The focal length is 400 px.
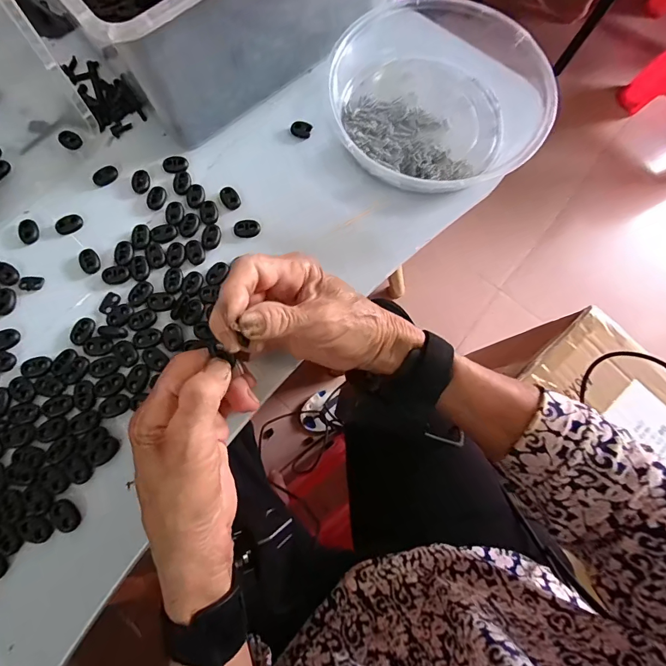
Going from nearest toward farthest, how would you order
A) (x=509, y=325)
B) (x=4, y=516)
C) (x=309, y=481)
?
(x=4, y=516) → (x=309, y=481) → (x=509, y=325)

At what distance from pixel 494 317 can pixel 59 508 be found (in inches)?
40.57

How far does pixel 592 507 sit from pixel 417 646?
0.520 ft

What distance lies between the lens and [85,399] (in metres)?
0.285

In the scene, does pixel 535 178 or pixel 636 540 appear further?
pixel 535 178

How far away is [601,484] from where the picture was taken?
11.45 inches

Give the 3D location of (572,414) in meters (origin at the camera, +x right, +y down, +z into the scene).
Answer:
(0.162, 0.054, 0.296)

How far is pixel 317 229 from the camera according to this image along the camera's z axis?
34.0 centimetres

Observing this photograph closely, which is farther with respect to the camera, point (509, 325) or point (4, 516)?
point (509, 325)

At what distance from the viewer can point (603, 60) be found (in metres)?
1.415

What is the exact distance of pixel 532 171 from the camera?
147.8 cm

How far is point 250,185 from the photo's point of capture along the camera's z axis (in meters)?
0.343

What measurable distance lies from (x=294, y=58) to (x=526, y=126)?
21.5cm

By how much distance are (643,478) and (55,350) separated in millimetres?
420

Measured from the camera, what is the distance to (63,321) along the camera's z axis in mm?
298

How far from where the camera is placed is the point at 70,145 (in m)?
0.323

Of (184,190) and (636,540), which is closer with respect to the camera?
(636,540)

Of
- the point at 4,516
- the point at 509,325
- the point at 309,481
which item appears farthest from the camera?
the point at 509,325

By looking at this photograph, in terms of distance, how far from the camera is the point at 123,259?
313mm

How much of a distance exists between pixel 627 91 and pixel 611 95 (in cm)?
5.2

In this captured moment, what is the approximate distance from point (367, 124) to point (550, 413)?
280 mm

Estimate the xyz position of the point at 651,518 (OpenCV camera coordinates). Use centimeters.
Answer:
(19.8, 11.5, 27.9)

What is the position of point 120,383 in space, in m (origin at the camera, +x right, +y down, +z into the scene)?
(-0.161, 0.037, 0.292)
